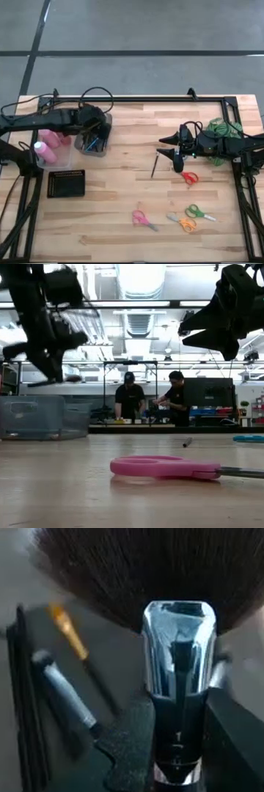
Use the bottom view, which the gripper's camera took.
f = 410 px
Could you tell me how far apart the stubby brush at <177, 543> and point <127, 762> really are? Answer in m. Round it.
Approx. 0.05 m
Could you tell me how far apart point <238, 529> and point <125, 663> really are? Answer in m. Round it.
Approx. 0.16 m
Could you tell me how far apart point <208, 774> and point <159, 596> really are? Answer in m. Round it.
Approx. 0.04 m
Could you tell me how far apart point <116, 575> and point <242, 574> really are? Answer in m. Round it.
Approx. 0.03 m
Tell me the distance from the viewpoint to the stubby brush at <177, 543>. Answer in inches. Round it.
Approx. 3 in
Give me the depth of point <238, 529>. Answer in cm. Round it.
Approx. 9 cm
